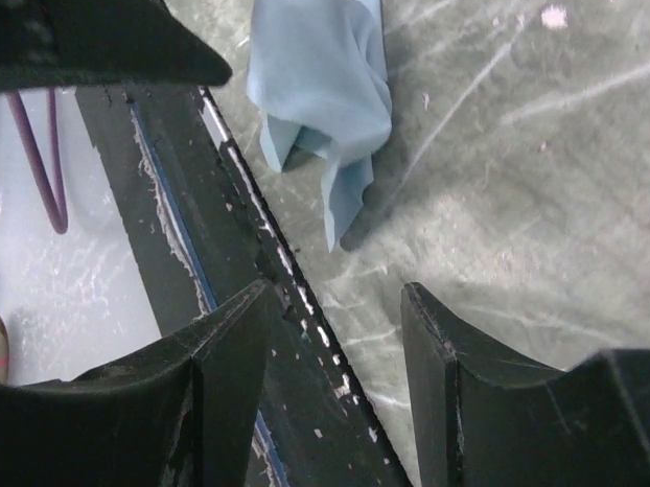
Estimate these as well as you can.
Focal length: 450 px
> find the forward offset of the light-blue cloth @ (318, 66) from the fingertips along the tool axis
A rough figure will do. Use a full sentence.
Ignoring sideways offset, the light-blue cloth @ (318, 66) is ahead of the fingertips along the gripper's axis by 57 millimetres.
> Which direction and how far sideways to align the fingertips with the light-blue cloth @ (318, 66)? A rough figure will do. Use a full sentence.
The horizontal offset in the image from the tool tip to the light-blue cloth @ (318, 66) is 7 millimetres to the left.
